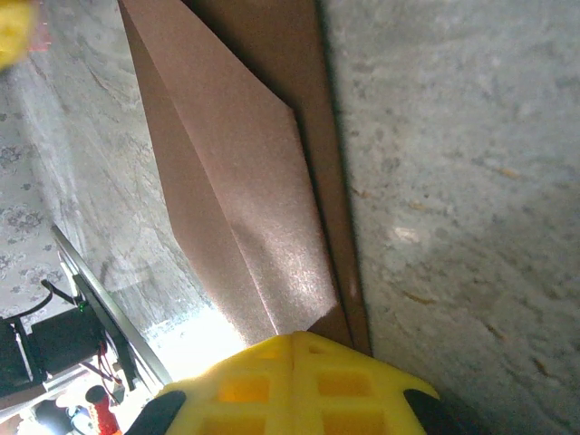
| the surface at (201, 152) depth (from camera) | 9.9 cm |
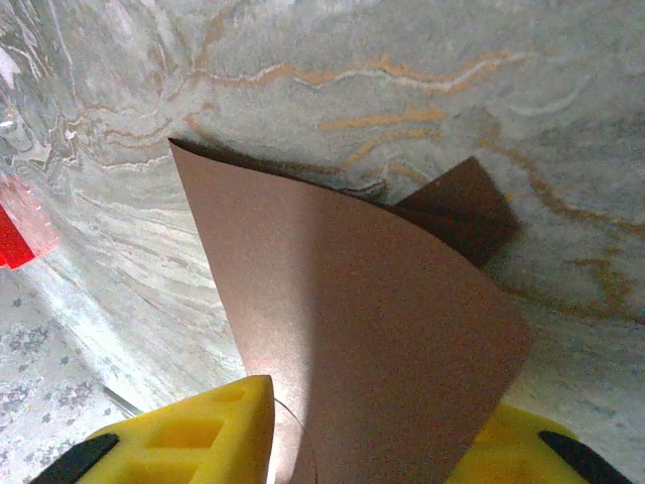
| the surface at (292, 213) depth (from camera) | 8.0 cm |
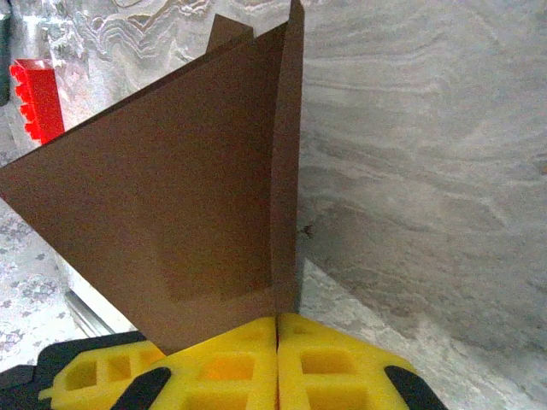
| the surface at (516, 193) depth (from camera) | 6.8 cm |
